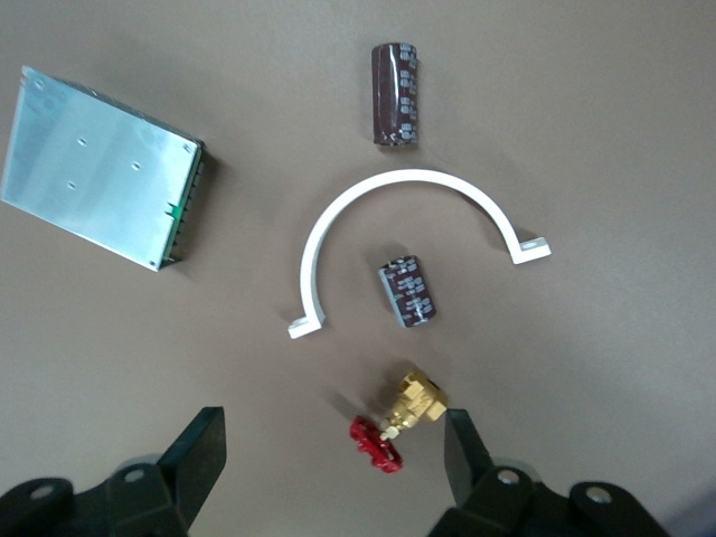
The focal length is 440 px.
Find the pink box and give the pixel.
I can't tell, because I don't see any pink box.
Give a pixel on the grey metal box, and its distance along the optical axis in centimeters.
(101, 168), 30.3 cm
